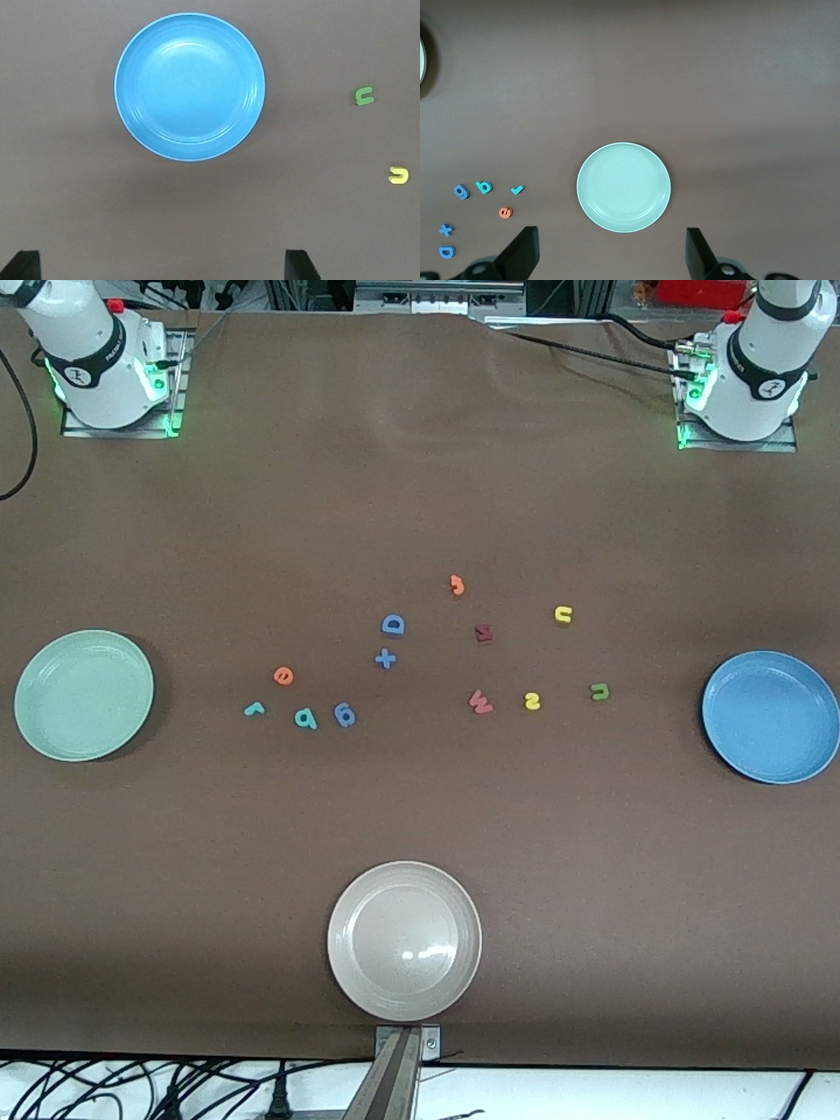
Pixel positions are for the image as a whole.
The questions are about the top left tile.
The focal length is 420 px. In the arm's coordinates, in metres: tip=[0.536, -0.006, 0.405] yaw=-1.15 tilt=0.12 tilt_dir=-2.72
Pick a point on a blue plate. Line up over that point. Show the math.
Blue plate: pixel (190, 87)
Where the gripper would land: (182, 86)
Offset right in the picture ≈ 0.009 m
Offset up in the picture ≈ -0.001 m
Picture right, in the arm's axes = (cos(yaw), sin(yaw)) = (cos(-1.15), sin(-1.15)) = (0.408, -0.913)
Picture up, in the arm's axes = (-sin(yaw), cos(yaw)) = (0.913, 0.408)
Move = offset right × picture right + offset up × picture up = 0.009 × (0.408, -0.913) + (-0.001) × (0.913, 0.408) = (0.003, -0.009) m
Target = tip + move = (0.536, -0.006) + (0.003, -0.009) = (0.539, -0.015) m
Length of the move = √(0.003² + (-0.009)²) = 0.009 m
Already lined up (within 0.02 m)? 0.009 < 0.02, so yes
